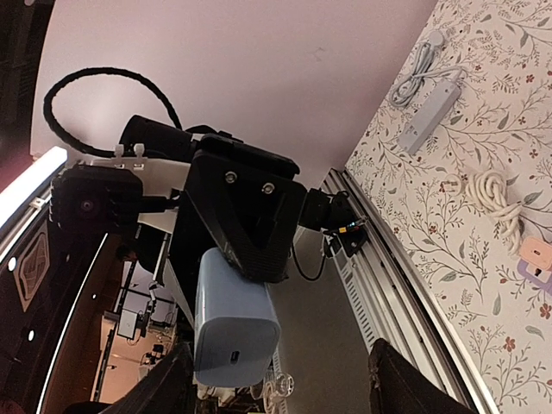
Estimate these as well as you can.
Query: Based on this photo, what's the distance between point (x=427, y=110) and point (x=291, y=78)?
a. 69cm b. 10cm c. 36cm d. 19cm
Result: c. 36cm
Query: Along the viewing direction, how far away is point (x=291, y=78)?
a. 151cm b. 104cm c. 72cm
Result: c. 72cm
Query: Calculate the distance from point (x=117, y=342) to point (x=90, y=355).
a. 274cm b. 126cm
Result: b. 126cm
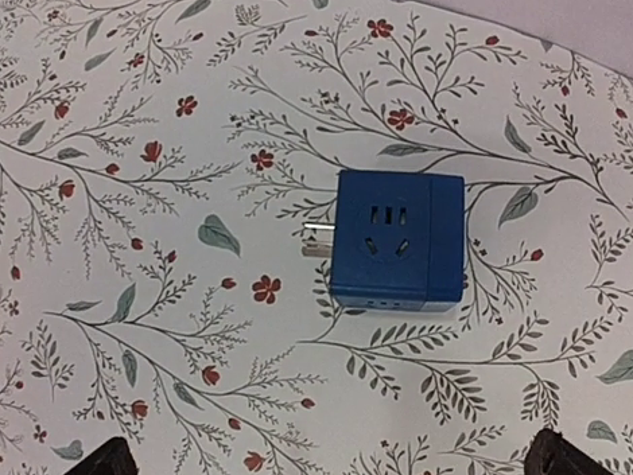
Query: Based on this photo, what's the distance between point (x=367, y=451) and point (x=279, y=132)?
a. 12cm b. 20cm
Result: b. 20cm
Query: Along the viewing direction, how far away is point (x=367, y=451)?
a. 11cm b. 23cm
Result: b. 23cm
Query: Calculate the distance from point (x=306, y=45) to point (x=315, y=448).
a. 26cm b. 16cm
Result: a. 26cm
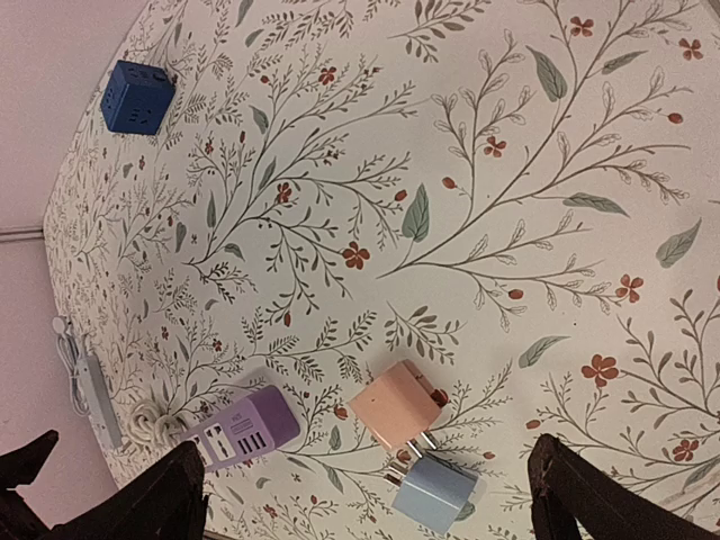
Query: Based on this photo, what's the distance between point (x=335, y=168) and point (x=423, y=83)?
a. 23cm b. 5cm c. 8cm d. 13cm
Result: c. 8cm
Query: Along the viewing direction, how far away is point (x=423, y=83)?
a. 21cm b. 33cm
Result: a. 21cm
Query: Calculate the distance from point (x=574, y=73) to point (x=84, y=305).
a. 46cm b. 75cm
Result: b. 75cm
